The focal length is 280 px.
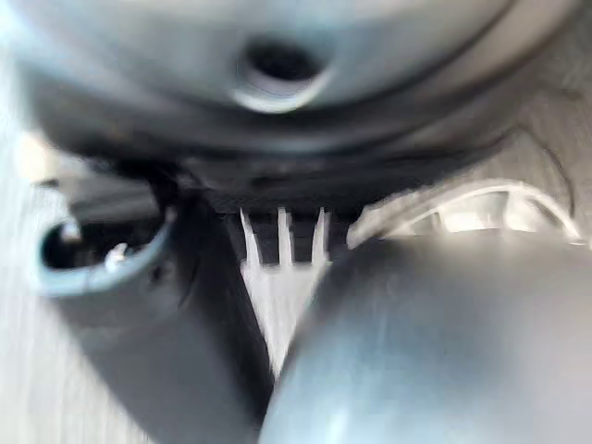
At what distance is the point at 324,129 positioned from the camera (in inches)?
1.98

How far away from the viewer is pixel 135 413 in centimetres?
6.3

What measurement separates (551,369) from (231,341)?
0.271 feet

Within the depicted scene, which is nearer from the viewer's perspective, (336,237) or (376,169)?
(376,169)

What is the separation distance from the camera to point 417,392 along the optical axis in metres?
0.073

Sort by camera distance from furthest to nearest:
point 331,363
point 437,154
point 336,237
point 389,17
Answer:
point 336,237, point 331,363, point 437,154, point 389,17

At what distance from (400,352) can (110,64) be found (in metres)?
0.092

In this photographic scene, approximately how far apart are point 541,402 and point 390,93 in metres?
0.080

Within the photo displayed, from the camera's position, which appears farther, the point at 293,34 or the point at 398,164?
the point at 398,164

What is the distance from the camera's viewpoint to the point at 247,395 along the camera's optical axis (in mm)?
75

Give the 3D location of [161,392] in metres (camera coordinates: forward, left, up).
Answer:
(0.061, 0.029, -0.035)

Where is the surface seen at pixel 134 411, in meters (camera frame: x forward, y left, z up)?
(0.063, 0.036, -0.040)

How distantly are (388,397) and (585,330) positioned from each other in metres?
0.061

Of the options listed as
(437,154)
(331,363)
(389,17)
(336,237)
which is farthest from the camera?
(336,237)

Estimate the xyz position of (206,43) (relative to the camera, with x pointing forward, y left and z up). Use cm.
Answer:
(4.0, 1.2, 2.7)

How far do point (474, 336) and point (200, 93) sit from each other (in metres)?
0.092

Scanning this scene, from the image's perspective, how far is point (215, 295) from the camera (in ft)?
0.202

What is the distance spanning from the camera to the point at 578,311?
0.084 m

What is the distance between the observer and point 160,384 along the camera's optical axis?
0.198ft

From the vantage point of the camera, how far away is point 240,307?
0.238ft

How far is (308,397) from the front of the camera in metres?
0.081

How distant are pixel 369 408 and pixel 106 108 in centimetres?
8.6
